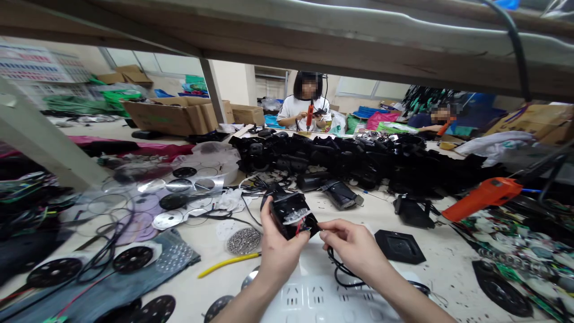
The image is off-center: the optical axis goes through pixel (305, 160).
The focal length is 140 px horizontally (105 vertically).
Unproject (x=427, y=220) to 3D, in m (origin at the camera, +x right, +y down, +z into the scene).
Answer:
(0.354, 0.232, 0.412)

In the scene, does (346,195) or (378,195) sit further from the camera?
(378,195)

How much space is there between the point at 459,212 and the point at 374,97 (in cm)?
326.9

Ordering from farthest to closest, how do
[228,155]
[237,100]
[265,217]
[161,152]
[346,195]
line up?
[237,100] → [161,152] → [228,155] → [346,195] → [265,217]

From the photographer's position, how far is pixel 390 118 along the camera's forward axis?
235.9 cm

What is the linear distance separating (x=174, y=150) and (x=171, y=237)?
1.607ft

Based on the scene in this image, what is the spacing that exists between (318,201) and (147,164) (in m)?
0.65

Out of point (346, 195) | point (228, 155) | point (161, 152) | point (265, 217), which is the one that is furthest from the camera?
point (161, 152)

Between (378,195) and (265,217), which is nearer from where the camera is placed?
(265,217)

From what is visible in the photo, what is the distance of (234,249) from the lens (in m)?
0.30

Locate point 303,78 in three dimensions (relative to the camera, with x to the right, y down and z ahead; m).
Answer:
(-0.014, -0.772, 1.009)

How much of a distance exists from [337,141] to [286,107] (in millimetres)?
653

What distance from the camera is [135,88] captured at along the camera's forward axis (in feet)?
7.28

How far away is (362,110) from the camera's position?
8.758ft

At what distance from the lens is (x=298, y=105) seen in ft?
3.90

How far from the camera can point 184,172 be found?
0.38 metres

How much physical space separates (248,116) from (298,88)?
0.48 metres

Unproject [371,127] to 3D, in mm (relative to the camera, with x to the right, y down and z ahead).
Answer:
(1180, -775, 2542)

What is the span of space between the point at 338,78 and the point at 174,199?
3.19m

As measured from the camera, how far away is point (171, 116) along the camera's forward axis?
723 mm

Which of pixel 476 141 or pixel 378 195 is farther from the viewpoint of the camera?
pixel 476 141

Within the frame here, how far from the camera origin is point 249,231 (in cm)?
33.2

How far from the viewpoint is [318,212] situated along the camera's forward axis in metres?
0.42
